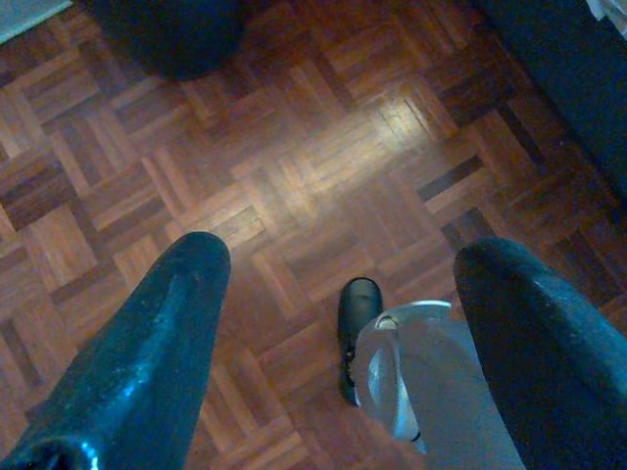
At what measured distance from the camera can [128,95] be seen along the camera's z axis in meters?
0.70

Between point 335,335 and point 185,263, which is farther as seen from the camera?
point 335,335

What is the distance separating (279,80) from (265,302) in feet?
1.27

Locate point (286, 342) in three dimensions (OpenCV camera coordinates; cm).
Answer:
(-4.2, 17.3, 64.9)

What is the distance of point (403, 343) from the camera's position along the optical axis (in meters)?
0.28

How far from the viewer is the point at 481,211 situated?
0.67m

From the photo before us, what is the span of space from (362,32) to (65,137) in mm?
561

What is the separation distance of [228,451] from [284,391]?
0.13 m

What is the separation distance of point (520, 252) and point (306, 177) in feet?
1.98

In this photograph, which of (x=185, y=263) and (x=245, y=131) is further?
(x=245, y=131)

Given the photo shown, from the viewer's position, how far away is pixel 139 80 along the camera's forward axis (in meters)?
0.70

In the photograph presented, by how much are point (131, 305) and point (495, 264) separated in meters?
0.07

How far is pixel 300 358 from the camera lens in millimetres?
647

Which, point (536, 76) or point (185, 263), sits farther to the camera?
point (536, 76)

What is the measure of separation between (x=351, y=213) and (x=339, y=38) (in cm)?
32.0

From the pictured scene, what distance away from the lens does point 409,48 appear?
700mm

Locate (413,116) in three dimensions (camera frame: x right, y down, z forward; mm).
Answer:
(179, -212, 687)

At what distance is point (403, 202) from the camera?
0.67 meters

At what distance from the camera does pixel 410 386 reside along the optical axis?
24.6cm

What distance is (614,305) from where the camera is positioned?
0.65m

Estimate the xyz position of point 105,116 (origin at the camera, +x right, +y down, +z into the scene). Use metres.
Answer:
(-0.366, -0.215, 0.696)
